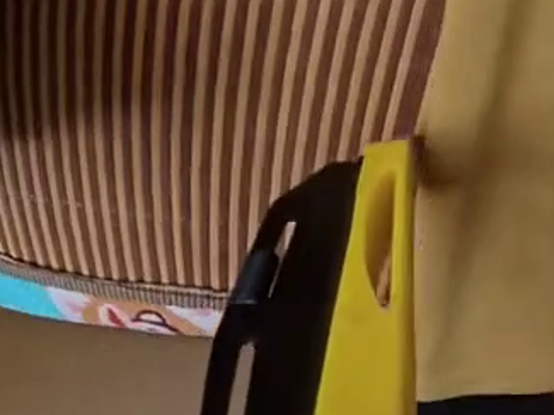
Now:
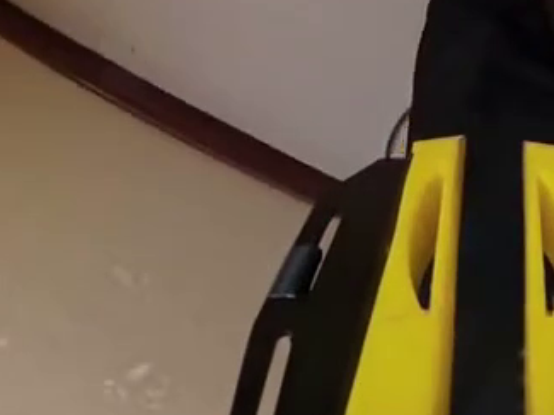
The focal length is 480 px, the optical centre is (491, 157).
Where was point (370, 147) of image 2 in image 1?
hidden
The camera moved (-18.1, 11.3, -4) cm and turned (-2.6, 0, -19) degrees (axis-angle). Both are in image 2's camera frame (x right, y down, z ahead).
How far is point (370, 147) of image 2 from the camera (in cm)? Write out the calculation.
Same point in image 1: hidden, so can't triangulate
Depth ≈ 104.2 cm
